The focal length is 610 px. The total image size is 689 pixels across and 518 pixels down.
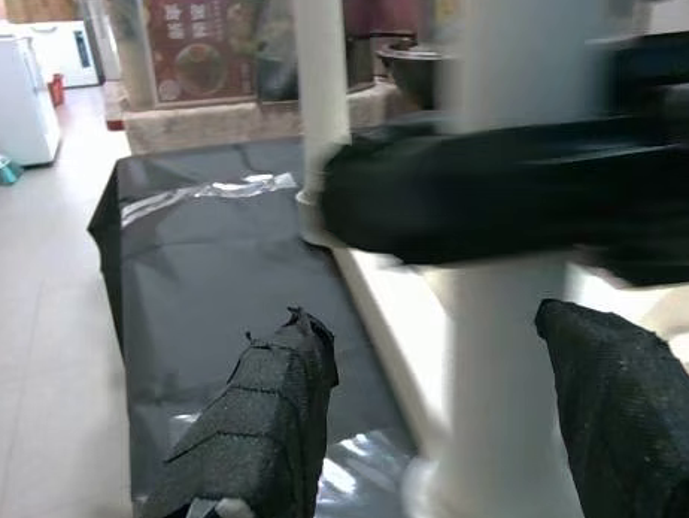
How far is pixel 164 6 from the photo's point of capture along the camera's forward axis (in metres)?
1.09

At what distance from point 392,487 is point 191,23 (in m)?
1.05

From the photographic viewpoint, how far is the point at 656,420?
0.06m

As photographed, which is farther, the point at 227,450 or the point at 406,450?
the point at 406,450

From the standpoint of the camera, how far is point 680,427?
6.3cm

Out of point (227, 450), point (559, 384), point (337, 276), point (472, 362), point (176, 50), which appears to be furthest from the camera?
point (176, 50)

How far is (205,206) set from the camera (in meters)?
0.58

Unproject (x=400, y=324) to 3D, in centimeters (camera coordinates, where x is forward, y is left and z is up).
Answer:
(29.5, -2.8, -3.2)

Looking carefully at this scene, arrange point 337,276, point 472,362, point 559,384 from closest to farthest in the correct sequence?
point 559,384
point 472,362
point 337,276

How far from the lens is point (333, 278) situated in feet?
1.37

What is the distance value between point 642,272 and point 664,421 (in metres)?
0.06

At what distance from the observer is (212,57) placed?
1.14 meters

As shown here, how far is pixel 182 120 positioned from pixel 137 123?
7.5 centimetres

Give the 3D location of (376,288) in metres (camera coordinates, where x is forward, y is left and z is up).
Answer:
(0.334, -0.018, -0.017)

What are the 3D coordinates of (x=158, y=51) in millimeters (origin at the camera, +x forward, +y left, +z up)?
(1115, 324, 365)

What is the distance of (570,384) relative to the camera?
8.6cm

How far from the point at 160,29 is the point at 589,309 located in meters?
1.14

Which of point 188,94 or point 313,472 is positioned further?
point 188,94

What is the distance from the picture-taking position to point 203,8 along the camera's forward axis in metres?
1.11

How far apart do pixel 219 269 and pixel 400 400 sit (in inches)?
8.09

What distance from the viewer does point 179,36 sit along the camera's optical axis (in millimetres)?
1113

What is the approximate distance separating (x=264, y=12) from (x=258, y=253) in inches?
31.46

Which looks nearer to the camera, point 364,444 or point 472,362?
point 472,362
